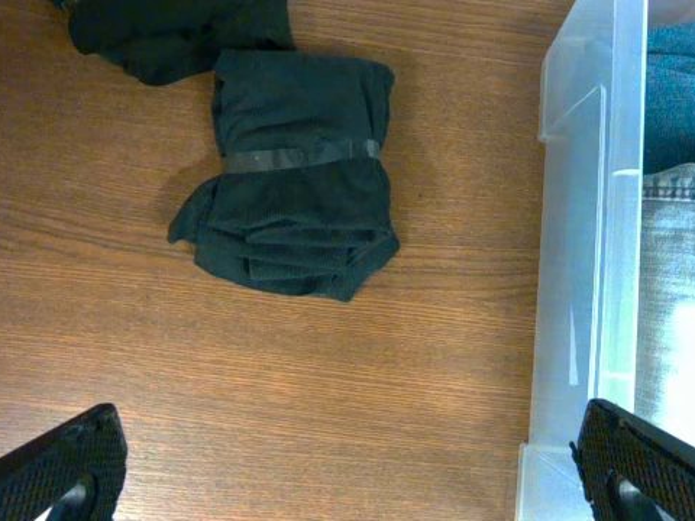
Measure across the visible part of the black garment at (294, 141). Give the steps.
Physical size ≈ 15.1 cm
Edges: (278, 293), (304, 56)
Size in pixels = √((304 − 278)² + (293 − 56)²) = 238 px
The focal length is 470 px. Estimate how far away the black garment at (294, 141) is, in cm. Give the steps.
Distance = focal length × physical size / size in pixels = 470 × 15.1 / 238 = 29.8 cm
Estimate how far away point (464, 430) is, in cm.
31.1
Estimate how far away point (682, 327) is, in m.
0.247
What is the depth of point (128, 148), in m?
0.330
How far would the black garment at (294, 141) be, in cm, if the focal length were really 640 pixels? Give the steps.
Distance = focal length × physical size / size in pixels = 640 × 15.1 / 238 = 40.6 cm
